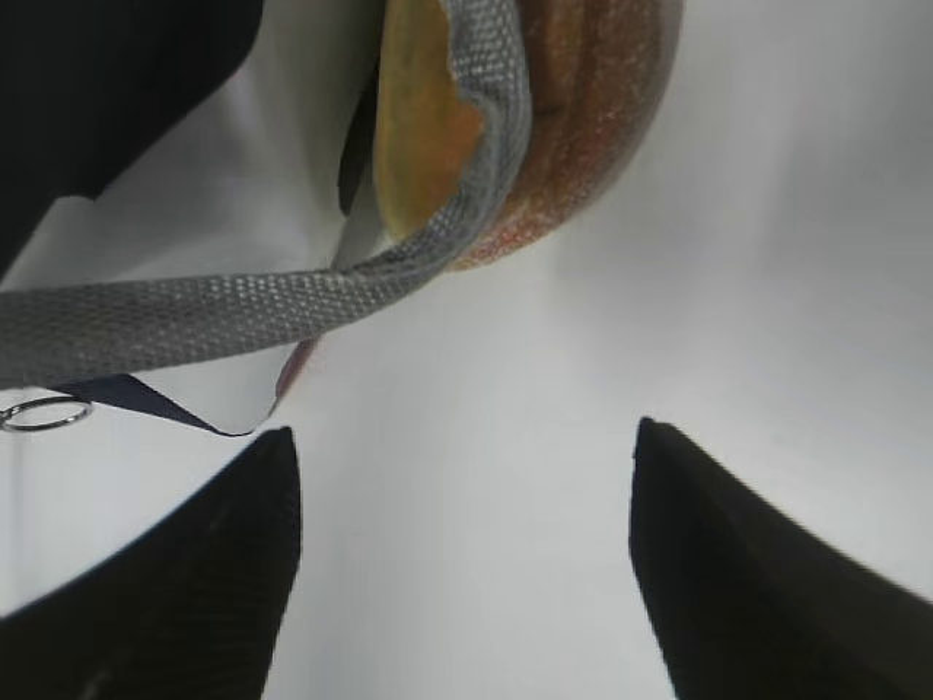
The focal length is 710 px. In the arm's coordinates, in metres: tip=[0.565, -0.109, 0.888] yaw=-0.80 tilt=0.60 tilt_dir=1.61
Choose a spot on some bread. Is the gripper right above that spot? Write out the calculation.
Bread: at (601, 54)
Where the gripper would land: (616, 394)
Error right in the picture ≈ 0.009 m (measured parallel to the ground, though from here the point appears left of the landing spot)
Error up in the picture ≈ 0.084 m
Picture right, in the arm's axes = (cos(yaw), sin(yaw)) = (cos(-0.80), sin(-0.80)) = (0.697, -0.717)
Picture up, in the arm's axes = (-sin(yaw), cos(yaw)) = (0.717, 0.697)
Move = error right × picture right + error up × picture up = 0.009 × (0.697, -0.717) + 0.084 × (0.717, 0.697) = (0.067, 0.052) m
Goal = tip + move = (0.565, -0.109) + (0.067, 0.052) = (0.632, -0.057) m
Length of the move = √(0.067² + 0.052²) = 0.085 m
Lined up (within 0.02 m)? 0.085 ≥ 0.02, so no
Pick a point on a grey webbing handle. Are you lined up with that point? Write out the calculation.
Grey webbing handle: at (73, 334)
Where the gripper would land: (616, 394)
Error right in the picture ≈ -0.055 m
Error up in the picture ≈ 0.024 m
Picture right, in the arm's axes = (cos(yaw), sin(yaw)) = (cos(-0.80), sin(-0.80)) = (0.697, -0.717)
Picture up, in the arm's axes = (-sin(yaw), cos(yaw)) = (0.717, 0.697)
Move = error right × picture right + error up × picture up = -0.055 × (0.697, -0.717) + 0.024 × (0.717, 0.697) = (-0.021, 0.056) m
Goal = tip + move = (0.565, -0.109) + (-0.021, 0.056) = (0.544, -0.053) m
Length of the move = √((-0.021)² + 0.056²) = 0.060 m
Lined up (within 0.02 m)? 0.060 ≥ 0.02, so no
